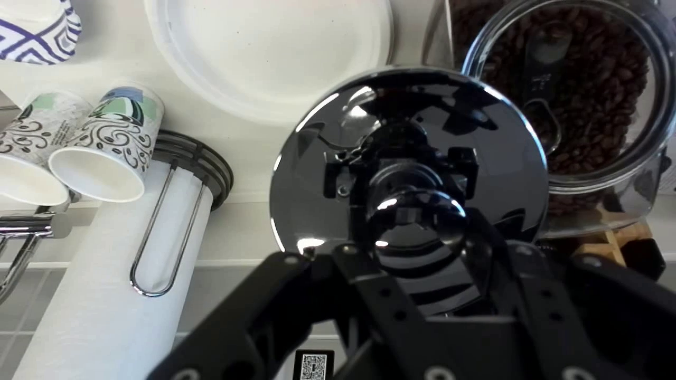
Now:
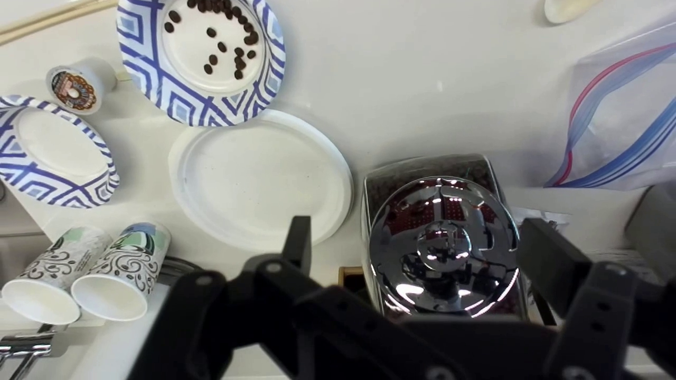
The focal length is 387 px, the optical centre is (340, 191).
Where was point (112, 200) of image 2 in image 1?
[79, 55]
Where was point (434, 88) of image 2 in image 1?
out of view
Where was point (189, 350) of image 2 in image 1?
on the gripper
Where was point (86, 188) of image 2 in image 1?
[43, 37]
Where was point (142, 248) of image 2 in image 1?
[129, 117]
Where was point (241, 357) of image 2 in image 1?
[257, 239]
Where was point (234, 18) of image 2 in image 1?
out of view
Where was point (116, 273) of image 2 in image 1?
[99, 146]
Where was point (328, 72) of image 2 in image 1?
out of view
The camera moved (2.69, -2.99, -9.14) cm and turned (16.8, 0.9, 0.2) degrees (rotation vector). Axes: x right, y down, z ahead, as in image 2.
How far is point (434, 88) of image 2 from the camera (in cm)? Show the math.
Match in image 1: out of view, so can't triangulate
Estimated depth ≈ 41.0 cm
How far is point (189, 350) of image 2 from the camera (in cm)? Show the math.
Match in image 1: it moves with the camera, so can't triangulate
Estimated depth ≈ 8.3 cm
